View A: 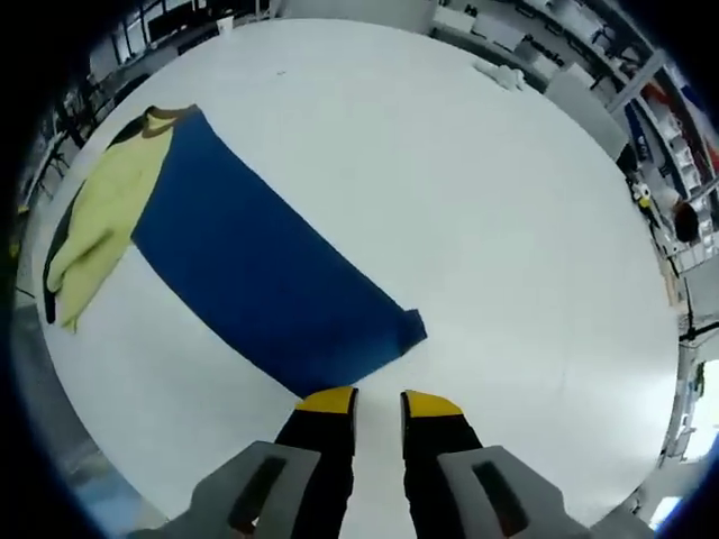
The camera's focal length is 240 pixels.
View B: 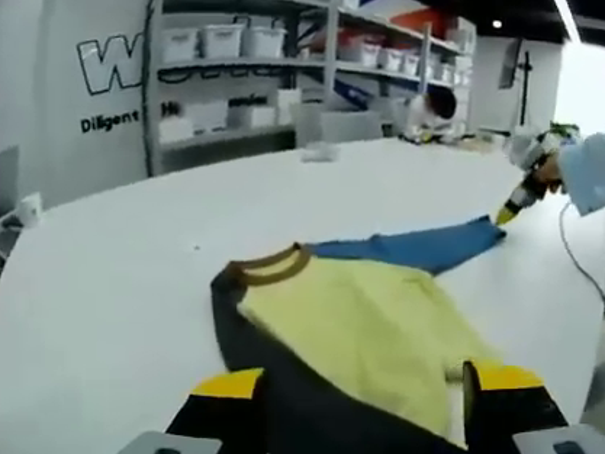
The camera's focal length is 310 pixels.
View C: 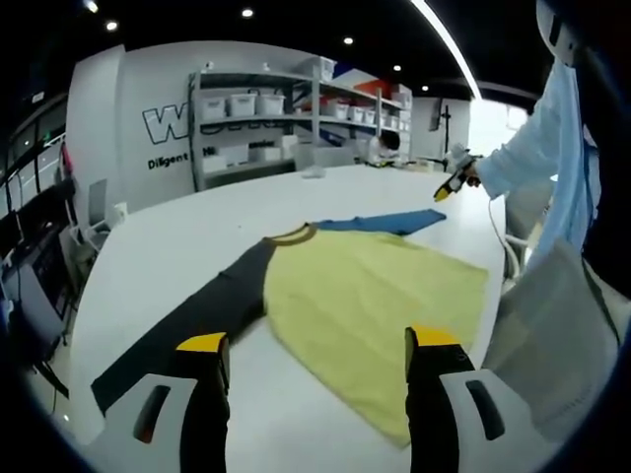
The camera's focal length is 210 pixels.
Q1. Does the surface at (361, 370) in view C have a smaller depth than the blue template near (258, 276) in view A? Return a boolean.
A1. false

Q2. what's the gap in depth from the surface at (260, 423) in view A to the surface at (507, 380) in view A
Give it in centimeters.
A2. approx. 3.6 centimetres

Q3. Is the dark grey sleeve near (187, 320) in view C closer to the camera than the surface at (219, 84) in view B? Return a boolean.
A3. true

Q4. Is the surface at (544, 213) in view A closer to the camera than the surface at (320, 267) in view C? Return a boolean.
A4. true

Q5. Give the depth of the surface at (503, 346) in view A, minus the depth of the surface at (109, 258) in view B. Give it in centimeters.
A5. -32.0 centimetres

